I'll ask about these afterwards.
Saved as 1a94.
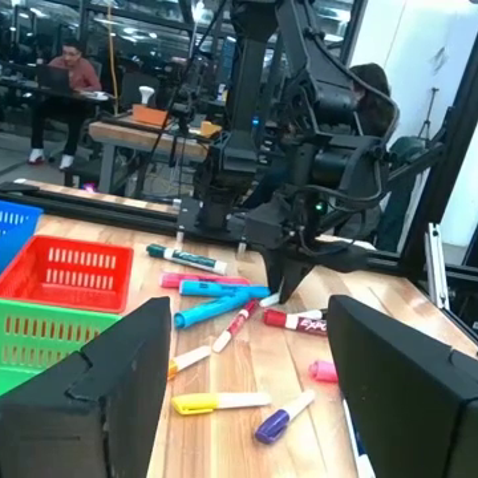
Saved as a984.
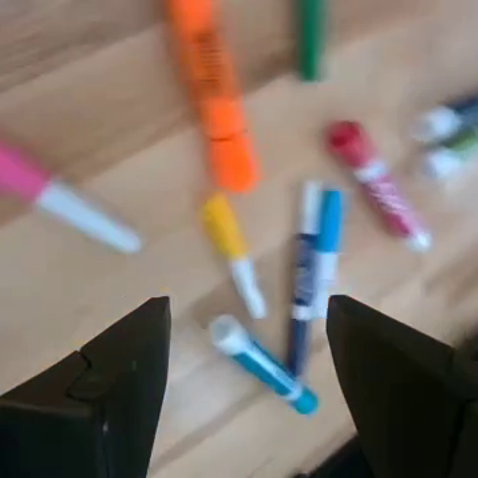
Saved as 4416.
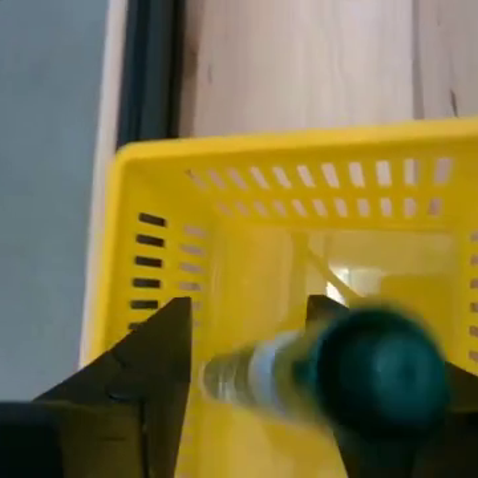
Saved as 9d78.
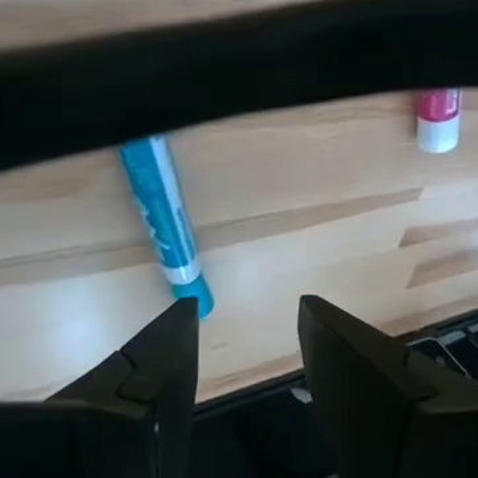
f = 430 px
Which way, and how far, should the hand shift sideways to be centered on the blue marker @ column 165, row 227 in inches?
1.2 inches left
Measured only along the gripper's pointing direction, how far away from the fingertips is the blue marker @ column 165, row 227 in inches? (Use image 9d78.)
~2.5 inches
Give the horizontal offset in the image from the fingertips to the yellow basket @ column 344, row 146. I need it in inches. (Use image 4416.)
0.9 inches right
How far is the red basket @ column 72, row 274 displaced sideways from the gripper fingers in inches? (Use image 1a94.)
7.0 inches left
